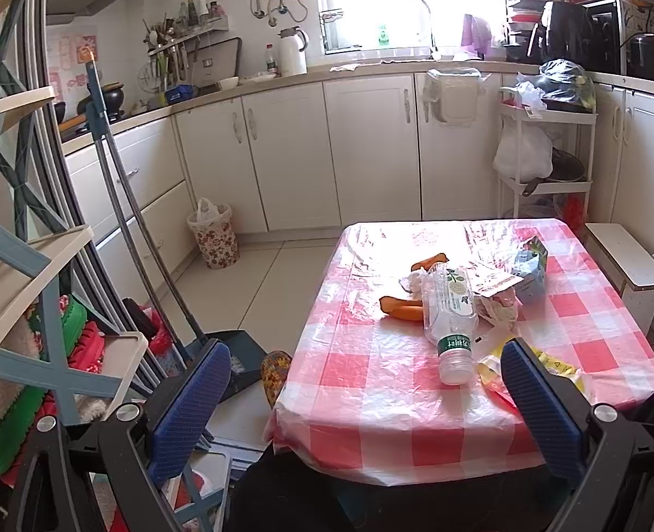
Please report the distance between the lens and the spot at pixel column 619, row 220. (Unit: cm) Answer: About 87.4cm.
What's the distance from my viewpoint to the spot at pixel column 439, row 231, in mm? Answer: About 671mm.
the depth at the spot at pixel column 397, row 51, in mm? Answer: Around 1545mm.
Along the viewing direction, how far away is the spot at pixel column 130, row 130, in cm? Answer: Its depth is about 113.1cm.
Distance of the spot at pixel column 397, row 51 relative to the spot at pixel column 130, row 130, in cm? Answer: Around 141.5cm, point to point.
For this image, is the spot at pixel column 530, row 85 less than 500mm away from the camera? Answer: No.
